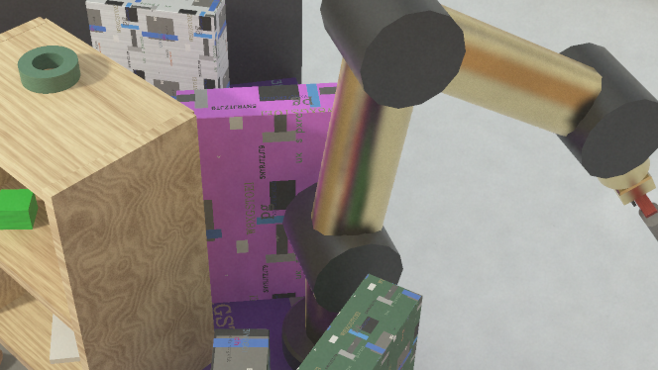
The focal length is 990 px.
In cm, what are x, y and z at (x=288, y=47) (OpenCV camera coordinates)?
(-6.7, -22.9, 165.0)

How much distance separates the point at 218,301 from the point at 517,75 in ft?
1.701

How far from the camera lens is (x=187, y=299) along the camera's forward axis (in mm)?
1113

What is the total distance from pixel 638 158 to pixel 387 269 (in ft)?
0.995

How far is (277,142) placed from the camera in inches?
44.47

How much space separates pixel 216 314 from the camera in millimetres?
1276

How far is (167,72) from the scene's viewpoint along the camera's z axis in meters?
1.396

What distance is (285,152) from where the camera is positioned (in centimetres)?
114.0

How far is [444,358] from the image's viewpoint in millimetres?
2014

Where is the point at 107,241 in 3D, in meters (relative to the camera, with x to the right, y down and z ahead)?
(-0.217, 0.056, 0.964)

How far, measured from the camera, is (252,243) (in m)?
1.228

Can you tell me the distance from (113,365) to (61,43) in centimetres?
35.4

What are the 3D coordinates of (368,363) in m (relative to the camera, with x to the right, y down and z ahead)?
(0.037, 0.169, 0.926)

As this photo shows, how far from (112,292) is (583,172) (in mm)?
1715

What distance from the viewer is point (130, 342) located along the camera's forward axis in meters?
1.069

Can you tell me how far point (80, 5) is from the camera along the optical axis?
1.512m
